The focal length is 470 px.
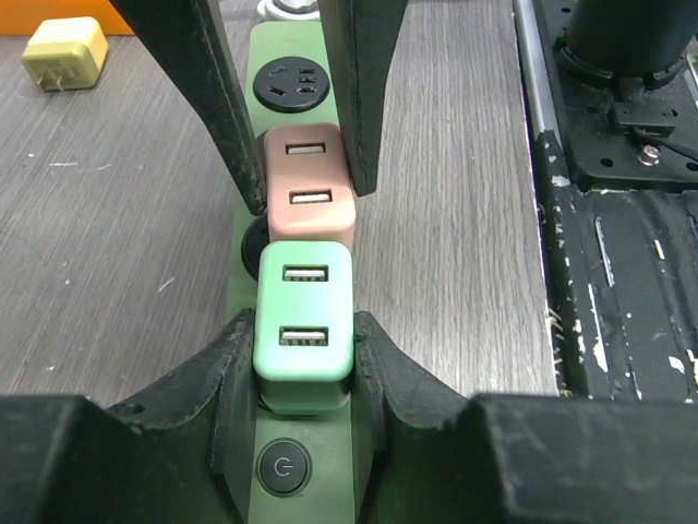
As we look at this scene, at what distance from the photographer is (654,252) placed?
0.756 feet

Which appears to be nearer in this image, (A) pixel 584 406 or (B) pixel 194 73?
(A) pixel 584 406

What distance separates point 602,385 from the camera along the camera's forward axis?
195 millimetres

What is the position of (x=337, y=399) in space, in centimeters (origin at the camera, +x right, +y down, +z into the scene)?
(-0.3, 3.7, 12.7)

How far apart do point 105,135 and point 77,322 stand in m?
0.13

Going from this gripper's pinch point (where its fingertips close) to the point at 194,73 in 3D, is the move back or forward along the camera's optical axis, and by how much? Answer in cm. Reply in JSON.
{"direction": "back", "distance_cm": 4.8}

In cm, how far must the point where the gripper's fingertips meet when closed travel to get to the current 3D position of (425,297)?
8.5

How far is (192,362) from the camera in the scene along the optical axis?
0.319ft

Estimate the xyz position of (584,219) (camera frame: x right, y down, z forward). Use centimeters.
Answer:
(11.5, -2.1, 24.2)

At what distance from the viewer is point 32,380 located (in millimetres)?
193

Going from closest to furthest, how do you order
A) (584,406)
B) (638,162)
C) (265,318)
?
(584,406), (265,318), (638,162)

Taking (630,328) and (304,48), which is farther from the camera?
(304,48)

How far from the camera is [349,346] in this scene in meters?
0.12

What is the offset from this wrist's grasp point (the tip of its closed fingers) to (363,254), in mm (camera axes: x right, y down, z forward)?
(22, -22, 82)

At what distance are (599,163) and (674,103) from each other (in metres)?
0.07

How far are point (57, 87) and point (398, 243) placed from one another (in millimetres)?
252

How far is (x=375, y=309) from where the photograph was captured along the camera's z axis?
21.4cm

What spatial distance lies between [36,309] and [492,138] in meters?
0.26

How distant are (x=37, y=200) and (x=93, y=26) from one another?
133mm

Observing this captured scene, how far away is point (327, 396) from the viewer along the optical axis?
0.409 ft

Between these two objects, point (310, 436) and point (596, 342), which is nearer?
point (310, 436)

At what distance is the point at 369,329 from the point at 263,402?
0.04 meters

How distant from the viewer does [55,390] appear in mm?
191

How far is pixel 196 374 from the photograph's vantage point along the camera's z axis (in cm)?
9.0

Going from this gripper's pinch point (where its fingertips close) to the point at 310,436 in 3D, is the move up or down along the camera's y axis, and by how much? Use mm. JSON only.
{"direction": "down", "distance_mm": 36}

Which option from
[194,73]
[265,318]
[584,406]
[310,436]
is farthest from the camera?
[310,436]

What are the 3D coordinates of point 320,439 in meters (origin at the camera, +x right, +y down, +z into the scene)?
(-0.009, 0.056, 0.147)
